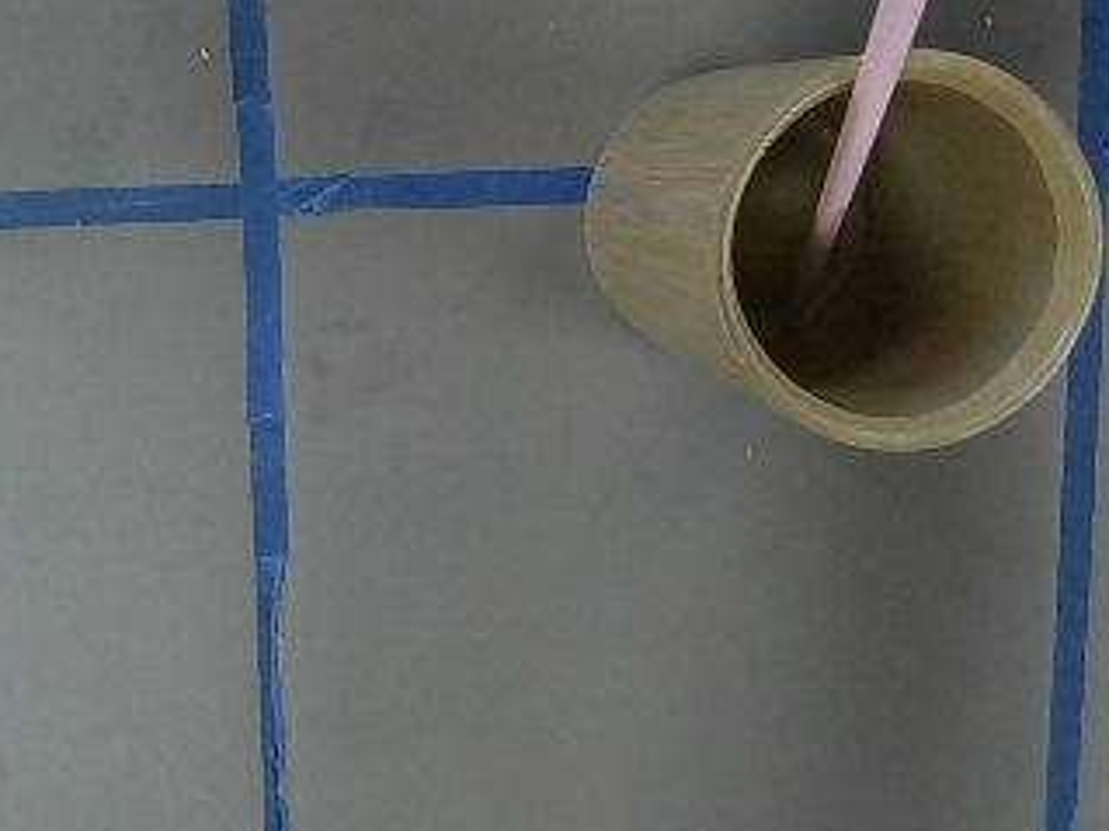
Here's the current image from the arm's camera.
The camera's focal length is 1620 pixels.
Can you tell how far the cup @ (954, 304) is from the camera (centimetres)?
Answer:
The camera is 38cm from the cup @ (954, 304).
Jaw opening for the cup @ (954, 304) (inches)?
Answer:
Just about 3in.
